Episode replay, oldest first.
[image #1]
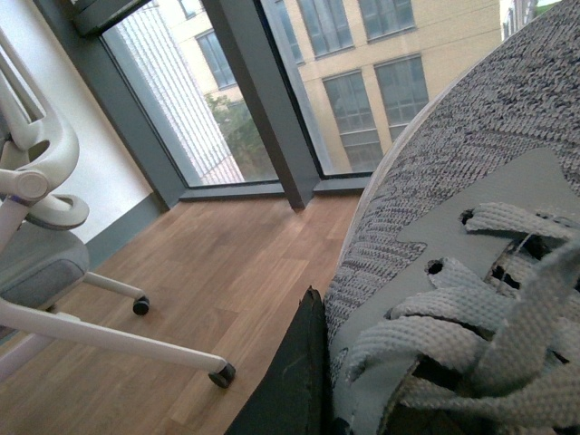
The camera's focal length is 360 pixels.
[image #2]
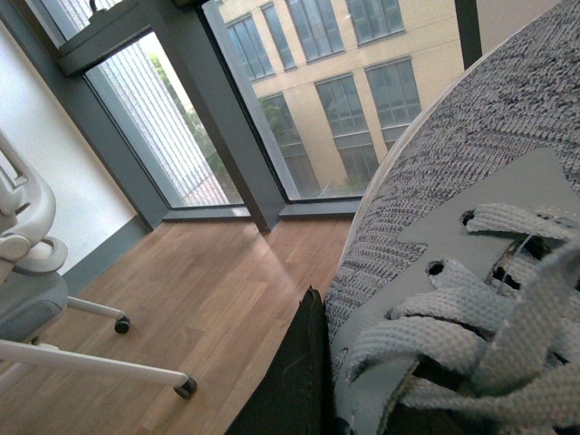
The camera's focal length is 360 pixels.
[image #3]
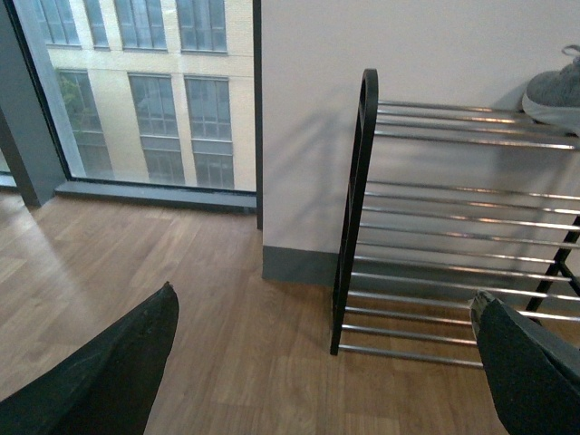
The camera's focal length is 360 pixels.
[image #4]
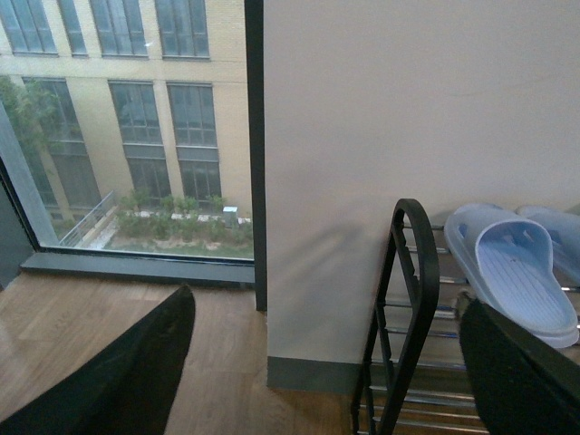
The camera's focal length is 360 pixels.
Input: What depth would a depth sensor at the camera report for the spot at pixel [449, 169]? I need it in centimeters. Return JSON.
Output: {"result_cm": 51.1}
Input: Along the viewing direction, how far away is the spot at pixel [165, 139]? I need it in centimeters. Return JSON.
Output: {"result_cm": 95.0}
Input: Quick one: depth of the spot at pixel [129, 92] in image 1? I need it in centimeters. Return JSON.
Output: {"result_cm": 151.5}
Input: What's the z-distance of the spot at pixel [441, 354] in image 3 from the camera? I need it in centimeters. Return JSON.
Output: {"result_cm": 69.7}
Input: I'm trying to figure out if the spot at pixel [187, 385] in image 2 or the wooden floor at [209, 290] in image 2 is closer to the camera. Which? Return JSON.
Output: {"result": "spot at pixel [187, 385] in image 2"}
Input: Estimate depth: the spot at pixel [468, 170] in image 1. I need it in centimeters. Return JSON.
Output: {"result_cm": 8.3}
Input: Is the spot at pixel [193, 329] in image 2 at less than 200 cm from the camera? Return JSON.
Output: {"result": true}
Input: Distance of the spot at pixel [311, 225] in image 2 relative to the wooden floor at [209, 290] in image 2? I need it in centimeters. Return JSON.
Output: {"result_cm": 44.8}
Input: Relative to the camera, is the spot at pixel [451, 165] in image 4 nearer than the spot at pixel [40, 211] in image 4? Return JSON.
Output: {"result": true}
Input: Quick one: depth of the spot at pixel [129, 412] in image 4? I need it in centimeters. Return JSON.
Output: {"result_cm": 6.9}
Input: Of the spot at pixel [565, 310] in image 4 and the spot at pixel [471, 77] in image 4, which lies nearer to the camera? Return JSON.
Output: {"result": "spot at pixel [565, 310] in image 4"}
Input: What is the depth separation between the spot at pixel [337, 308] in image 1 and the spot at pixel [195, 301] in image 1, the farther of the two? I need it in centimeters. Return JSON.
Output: {"result_cm": 106.4}
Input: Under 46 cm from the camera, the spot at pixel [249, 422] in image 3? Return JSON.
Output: {"result": false}
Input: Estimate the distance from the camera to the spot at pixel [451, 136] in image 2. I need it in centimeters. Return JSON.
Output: {"result_cm": 9.2}
